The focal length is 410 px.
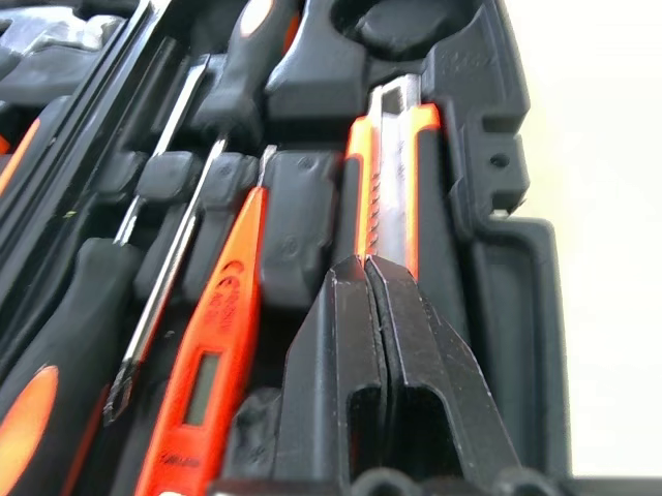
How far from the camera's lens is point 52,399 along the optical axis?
0.098 m

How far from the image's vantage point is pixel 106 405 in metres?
0.105

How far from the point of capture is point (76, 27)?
195 millimetres

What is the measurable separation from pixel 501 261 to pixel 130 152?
0.424ft

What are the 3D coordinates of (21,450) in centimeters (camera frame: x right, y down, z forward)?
(-7.0, 4.6, 9.2)

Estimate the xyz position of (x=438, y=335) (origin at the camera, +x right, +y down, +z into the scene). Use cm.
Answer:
(1.8, 1.5, 6.9)

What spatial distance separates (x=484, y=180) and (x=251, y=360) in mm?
76

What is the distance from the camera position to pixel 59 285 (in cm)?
12.1

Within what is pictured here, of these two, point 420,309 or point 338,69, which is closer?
point 420,309

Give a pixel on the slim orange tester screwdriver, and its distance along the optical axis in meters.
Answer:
[212,352], 0.100 meters

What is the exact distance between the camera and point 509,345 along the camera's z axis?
0.089 m

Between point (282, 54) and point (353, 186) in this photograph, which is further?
point (282, 54)

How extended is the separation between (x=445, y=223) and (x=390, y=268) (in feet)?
0.096

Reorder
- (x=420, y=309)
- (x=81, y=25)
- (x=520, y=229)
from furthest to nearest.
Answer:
(x=81, y=25)
(x=520, y=229)
(x=420, y=309)

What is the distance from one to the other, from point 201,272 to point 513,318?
8.3 centimetres

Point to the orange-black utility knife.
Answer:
(387, 176)

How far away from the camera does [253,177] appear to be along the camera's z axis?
0.424ft

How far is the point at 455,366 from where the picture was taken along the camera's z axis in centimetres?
6.3

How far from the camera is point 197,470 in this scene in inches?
3.41
